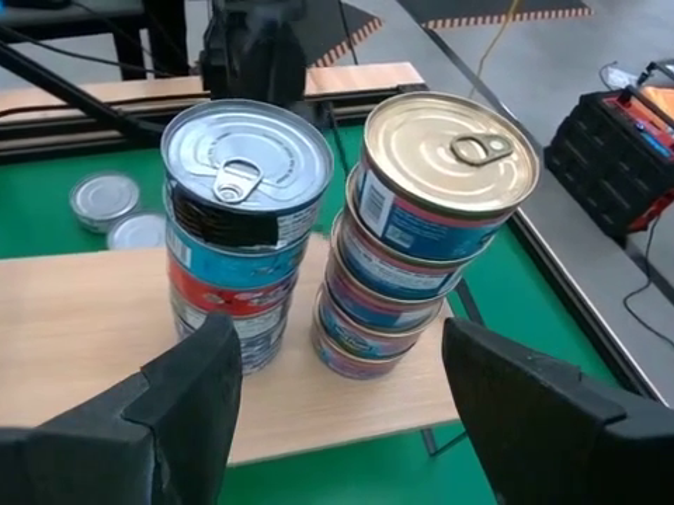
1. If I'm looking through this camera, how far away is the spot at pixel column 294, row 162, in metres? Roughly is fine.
0.23 m
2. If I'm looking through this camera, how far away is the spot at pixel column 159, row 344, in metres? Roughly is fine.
0.35 m
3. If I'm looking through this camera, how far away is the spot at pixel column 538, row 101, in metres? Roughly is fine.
2.76 m
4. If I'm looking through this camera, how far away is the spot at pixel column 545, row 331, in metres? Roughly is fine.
0.61 m
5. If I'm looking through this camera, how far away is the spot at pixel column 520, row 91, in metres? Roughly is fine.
2.79 m
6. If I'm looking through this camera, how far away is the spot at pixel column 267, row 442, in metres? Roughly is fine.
0.33 m
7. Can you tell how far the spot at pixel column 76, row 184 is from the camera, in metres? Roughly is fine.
0.58 m
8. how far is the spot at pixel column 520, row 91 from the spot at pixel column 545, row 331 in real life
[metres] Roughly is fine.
2.56 m
